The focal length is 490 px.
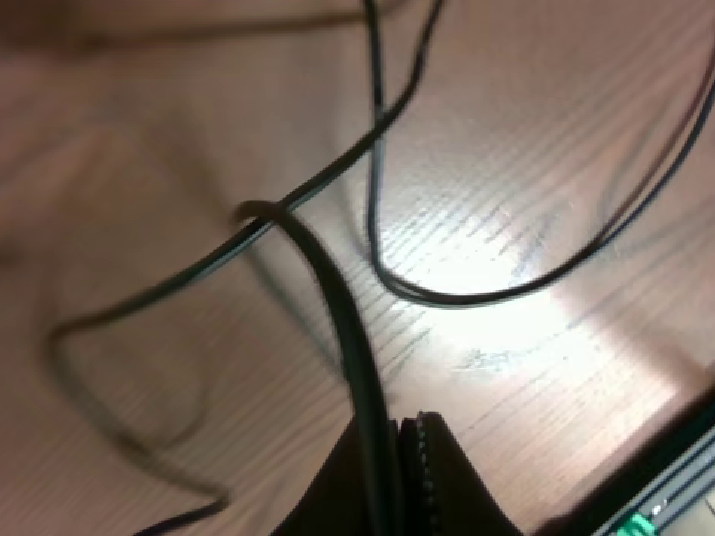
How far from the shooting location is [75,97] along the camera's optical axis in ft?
0.666

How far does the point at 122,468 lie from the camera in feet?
0.882

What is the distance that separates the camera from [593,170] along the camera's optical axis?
0.822 ft

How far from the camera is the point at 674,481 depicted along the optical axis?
33.3 centimetres

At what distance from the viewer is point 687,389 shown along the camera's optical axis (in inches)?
12.71

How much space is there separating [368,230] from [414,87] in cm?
7.1

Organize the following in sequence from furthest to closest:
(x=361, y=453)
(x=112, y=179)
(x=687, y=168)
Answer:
(x=687, y=168)
(x=112, y=179)
(x=361, y=453)

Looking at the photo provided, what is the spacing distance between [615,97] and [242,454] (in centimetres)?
28.0

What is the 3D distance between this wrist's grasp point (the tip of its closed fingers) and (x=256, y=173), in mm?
160

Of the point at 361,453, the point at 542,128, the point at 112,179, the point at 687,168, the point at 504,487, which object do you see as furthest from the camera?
the point at 504,487

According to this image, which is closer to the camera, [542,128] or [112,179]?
[112,179]

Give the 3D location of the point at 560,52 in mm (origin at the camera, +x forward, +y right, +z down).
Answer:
(226, 99, -104)

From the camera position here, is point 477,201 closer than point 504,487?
Yes

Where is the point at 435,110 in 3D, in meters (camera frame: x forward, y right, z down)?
(0.227, 0.037, -0.074)

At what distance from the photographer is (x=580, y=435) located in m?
0.320

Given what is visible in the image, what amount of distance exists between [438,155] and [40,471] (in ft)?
0.849

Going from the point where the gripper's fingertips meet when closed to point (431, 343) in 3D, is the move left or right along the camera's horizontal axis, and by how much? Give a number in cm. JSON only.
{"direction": "right", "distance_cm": 3.5}

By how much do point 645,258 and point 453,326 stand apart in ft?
0.410

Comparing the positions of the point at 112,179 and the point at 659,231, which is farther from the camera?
the point at 659,231

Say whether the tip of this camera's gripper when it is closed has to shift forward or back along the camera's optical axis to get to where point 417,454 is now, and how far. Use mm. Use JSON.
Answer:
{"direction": "back", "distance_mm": 20}

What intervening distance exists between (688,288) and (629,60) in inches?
5.96

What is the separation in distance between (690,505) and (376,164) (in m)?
0.356

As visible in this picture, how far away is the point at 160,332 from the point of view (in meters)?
0.245

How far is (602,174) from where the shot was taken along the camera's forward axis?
0.829 feet

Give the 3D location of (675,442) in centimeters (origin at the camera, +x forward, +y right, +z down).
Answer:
(33.2, 23.2, 12.8)

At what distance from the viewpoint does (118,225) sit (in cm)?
22.3

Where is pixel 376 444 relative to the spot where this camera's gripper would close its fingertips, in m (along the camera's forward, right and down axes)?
(-0.021, -0.004, -0.007)
